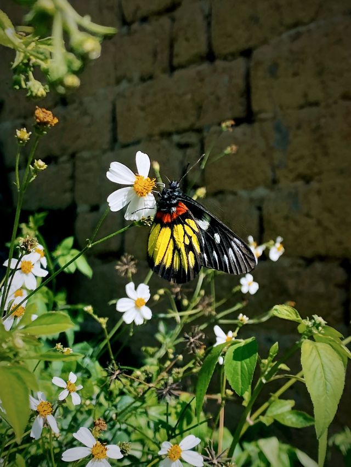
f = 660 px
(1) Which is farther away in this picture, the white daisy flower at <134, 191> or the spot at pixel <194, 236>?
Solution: the spot at pixel <194, 236>
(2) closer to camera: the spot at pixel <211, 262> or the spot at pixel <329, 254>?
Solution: the spot at pixel <211, 262>
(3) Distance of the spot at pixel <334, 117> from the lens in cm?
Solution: ~38.1 centimetres
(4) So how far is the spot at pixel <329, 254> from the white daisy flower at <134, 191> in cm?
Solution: ~16.6 centimetres
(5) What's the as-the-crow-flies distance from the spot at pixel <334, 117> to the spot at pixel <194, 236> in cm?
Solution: ~11.7 centimetres
